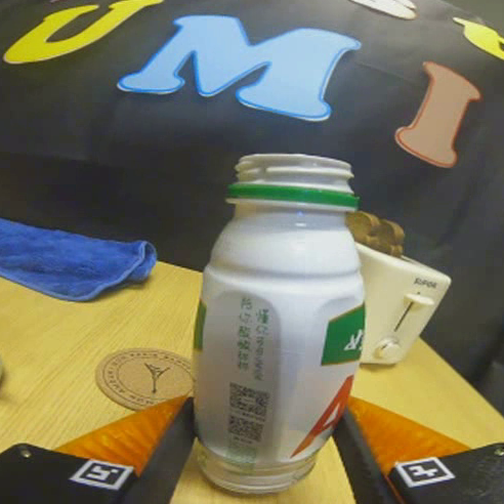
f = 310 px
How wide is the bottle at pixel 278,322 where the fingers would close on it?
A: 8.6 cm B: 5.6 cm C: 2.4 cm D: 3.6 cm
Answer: B
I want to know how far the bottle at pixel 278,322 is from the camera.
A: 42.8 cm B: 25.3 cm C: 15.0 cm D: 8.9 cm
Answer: D
